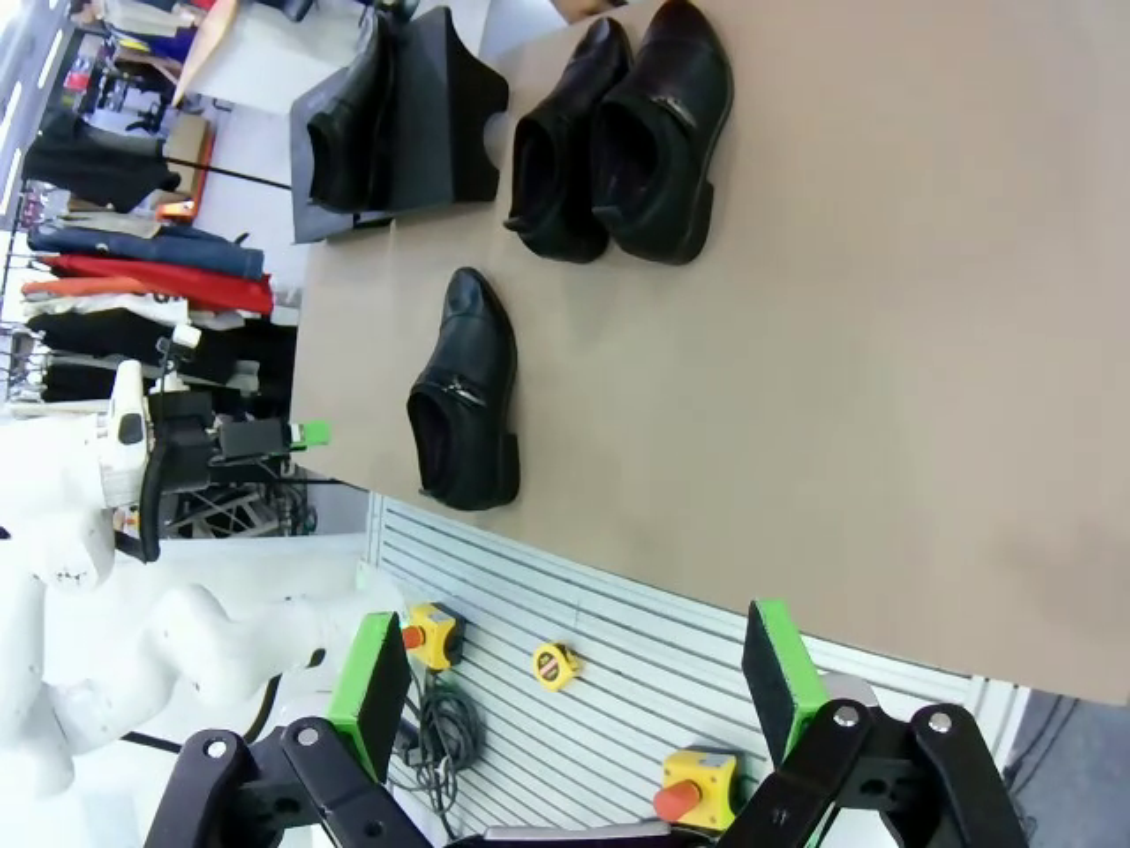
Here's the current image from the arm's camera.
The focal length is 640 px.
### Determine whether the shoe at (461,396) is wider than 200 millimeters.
No

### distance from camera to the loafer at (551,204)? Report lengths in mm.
I'd estimate 547 millimeters.

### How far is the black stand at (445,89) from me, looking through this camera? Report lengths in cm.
64.7 centimeters or so.

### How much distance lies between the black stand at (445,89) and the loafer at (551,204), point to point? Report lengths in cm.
Estimated: 24.5 centimeters.

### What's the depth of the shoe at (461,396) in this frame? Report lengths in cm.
63.4 centimeters from the camera.

